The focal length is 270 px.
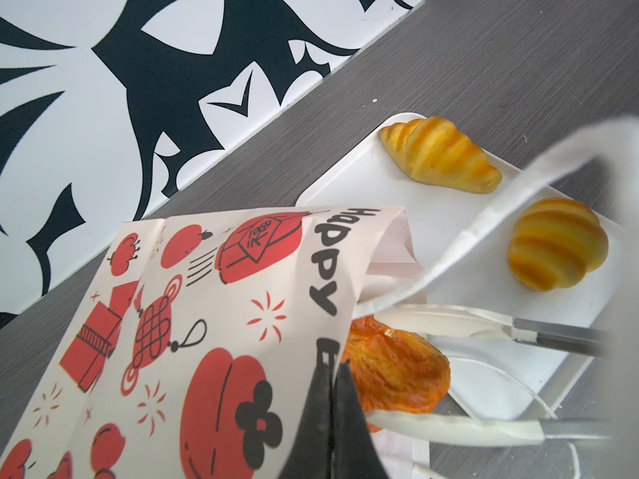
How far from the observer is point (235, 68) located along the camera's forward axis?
0.396 m

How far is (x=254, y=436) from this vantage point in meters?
0.100

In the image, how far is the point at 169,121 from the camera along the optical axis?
1.268 ft

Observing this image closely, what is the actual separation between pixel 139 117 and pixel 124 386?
338mm

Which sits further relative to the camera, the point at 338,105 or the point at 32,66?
the point at 338,105

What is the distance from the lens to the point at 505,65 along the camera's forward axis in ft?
1.230

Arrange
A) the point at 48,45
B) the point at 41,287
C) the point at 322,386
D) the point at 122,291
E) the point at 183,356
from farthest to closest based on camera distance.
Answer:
the point at 41,287
the point at 48,45
the point at 122,291
the point at 183,356
the point at 322,386

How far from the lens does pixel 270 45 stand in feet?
1.326

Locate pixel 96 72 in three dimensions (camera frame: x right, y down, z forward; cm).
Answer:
(-25.7, -18.1, 31.1)

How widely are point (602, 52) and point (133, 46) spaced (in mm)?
615

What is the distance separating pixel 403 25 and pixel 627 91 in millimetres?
343

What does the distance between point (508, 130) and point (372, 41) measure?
1.049ft

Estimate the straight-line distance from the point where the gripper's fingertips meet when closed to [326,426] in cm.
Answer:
2.5

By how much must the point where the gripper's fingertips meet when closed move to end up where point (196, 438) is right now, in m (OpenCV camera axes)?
(-0.052, 0.027, 0.016)

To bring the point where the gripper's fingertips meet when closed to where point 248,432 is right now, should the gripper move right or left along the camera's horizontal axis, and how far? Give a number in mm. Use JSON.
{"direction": "left", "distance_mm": 29}

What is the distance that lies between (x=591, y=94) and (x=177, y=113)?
55.8 centimetres

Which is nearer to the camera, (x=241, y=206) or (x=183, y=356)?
(x=183, y=356)

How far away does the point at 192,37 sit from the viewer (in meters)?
0.344

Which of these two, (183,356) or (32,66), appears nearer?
(183,356)

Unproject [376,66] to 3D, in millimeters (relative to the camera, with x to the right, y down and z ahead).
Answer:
(97, -276, 440)

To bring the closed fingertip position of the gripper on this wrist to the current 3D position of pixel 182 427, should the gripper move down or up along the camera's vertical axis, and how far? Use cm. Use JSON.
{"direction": "down", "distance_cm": 2.7}

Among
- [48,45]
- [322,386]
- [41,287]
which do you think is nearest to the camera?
[322,386]

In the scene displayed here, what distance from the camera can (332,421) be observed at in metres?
0.075

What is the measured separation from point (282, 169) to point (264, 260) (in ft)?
0.922

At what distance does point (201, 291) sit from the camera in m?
0.148

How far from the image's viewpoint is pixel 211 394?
116 mm

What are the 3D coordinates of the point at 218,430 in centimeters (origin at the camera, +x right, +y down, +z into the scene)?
(-3.9, 6.9, 10.8)
